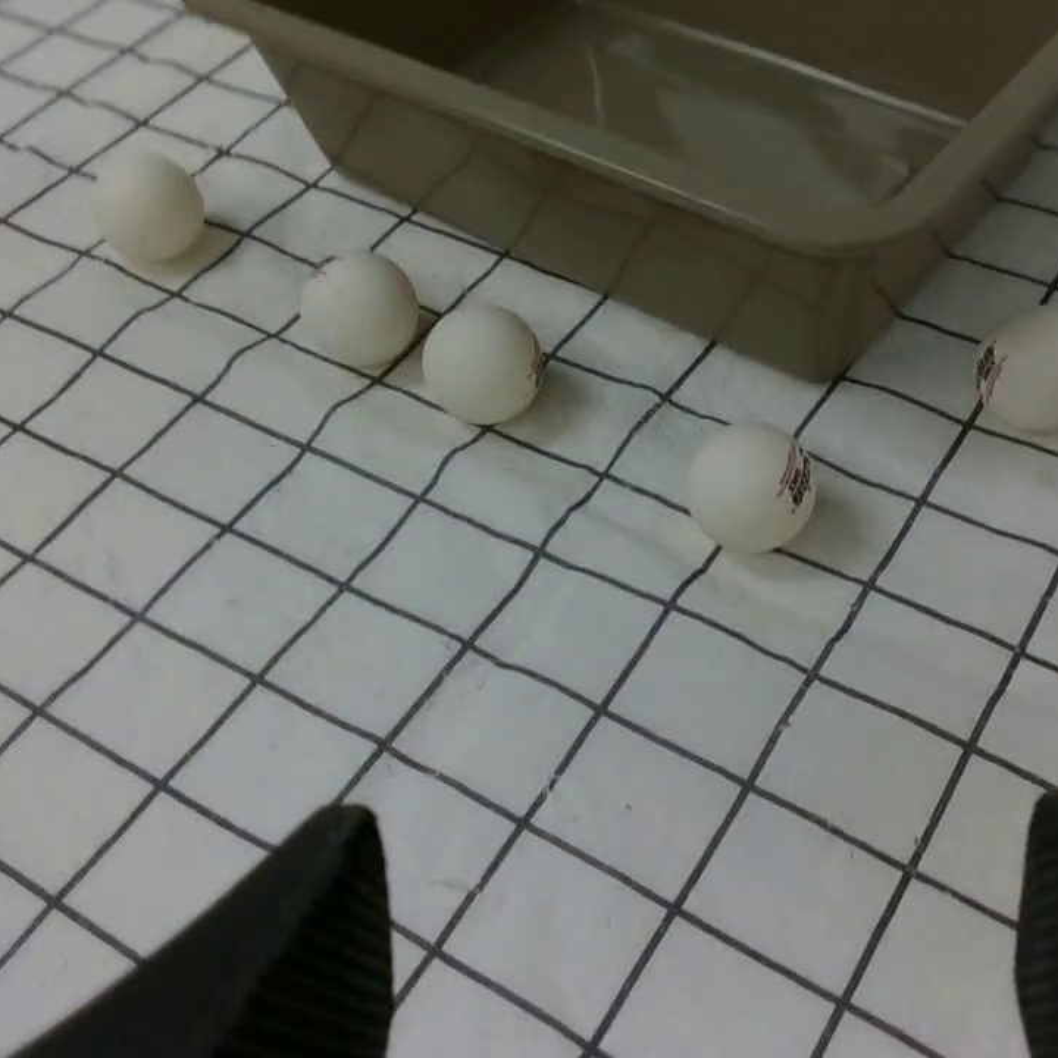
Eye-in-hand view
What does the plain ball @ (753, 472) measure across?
Just about 0.038 metres.
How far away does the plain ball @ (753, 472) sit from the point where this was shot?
0.391 metres or so.
